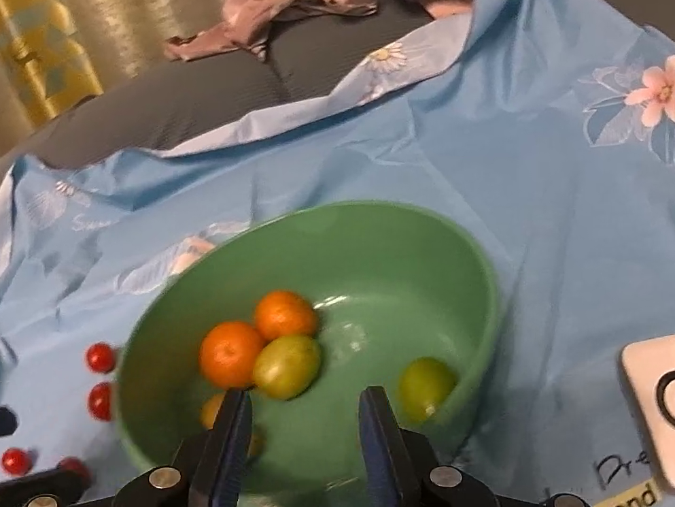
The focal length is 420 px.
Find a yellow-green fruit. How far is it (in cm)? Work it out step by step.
Pixel: (289, 363)
Edges: (265, 393), (310, 338)
Size in the image = sqrt((310 - 265)**2 + (393 - 338)**2) = 71 px
Real size ~ 4.3 cm
Distance from the camera = focal length * real size / size in the image = 420 * 4.3 / 71 = 25.4 cm
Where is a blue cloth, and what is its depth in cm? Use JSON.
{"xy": [584, 150], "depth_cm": 38.2}
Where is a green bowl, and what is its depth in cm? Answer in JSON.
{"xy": [399, 286], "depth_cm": 27.3}
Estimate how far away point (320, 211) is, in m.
0.28
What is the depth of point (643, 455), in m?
0.15
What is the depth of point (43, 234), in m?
0.60
